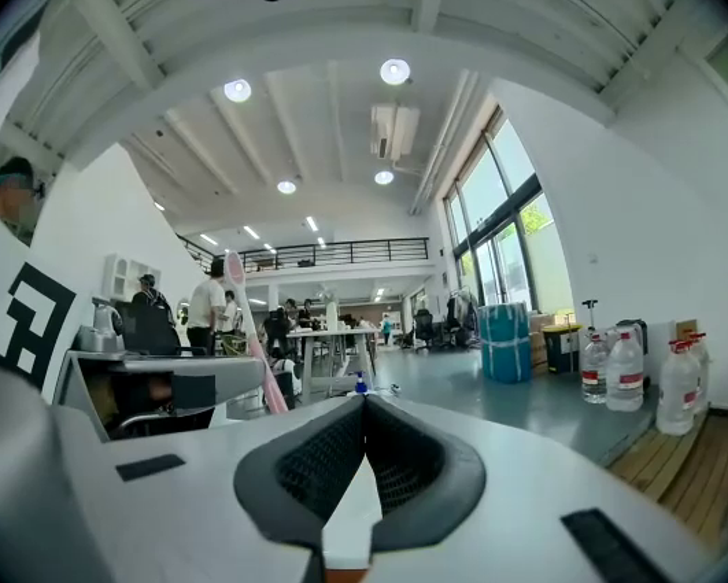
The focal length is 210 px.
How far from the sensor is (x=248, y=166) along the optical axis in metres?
5.54

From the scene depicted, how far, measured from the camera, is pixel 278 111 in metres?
3.82

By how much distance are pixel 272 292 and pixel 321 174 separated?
406.7 centimetres

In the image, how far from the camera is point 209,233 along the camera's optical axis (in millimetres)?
6836

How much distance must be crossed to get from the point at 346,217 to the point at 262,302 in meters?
4.36

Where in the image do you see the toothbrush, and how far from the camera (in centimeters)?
[269,382], 14.6 centimeters

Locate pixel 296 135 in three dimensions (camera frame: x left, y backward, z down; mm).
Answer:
(1777, -4590, -4107)

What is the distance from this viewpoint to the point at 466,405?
5.256 feet

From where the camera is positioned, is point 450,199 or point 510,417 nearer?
point 510,417

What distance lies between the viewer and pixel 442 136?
11.790 feet

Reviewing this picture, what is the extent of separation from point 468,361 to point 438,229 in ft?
11.84

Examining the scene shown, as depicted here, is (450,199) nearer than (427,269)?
Yes

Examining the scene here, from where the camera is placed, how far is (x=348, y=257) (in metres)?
6.38

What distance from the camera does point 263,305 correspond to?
292.06 inches

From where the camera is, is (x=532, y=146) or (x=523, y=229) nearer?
(x=532, y=146)

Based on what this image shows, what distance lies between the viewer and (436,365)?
3315mm

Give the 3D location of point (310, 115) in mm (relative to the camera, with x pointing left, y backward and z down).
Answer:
(1315, -4097, -4259)

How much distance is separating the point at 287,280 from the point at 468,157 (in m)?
5.84
